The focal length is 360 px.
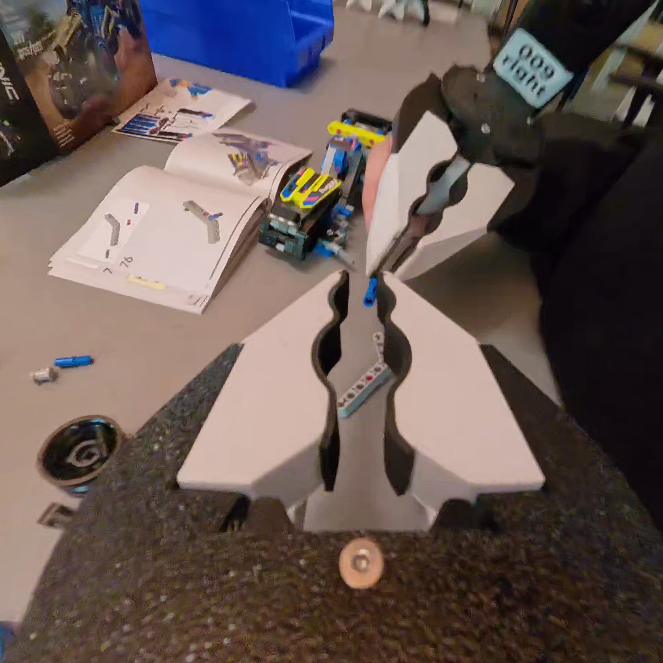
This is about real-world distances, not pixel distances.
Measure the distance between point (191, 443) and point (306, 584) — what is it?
0.118 feet

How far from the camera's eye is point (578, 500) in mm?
59

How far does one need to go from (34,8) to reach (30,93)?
5.9cm

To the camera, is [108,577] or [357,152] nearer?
[108,577]

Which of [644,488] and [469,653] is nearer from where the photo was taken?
[469,653]

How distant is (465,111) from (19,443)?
11.14 inches

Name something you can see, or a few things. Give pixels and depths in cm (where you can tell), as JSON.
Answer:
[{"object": "open booklet", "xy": [156, 237], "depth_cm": 27.2}, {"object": "grey bent beam", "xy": [365, 387], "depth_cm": 22.3}, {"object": "tabletop", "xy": [2, 312], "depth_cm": 23.5}, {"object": "half-built car", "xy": [311, 209], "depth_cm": 27.2}, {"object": "printed box", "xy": [25, 45], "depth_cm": 28.3}, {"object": "blue pin", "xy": [370, 292]}]

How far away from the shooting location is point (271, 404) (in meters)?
0.081

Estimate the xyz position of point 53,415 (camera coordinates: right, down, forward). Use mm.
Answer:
(-138, 42, 201)

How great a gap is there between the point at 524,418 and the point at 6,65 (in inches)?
15.64

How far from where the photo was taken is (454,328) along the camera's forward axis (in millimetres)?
100

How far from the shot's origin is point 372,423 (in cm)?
21.6

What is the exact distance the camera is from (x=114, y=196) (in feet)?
0.928

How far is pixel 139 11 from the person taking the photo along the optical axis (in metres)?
0.387

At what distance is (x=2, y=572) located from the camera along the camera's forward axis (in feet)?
0.529

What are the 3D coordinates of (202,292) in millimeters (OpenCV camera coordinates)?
(-86, -28, 258)

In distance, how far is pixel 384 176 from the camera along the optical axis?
6.76 inches

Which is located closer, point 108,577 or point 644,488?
point 108,577
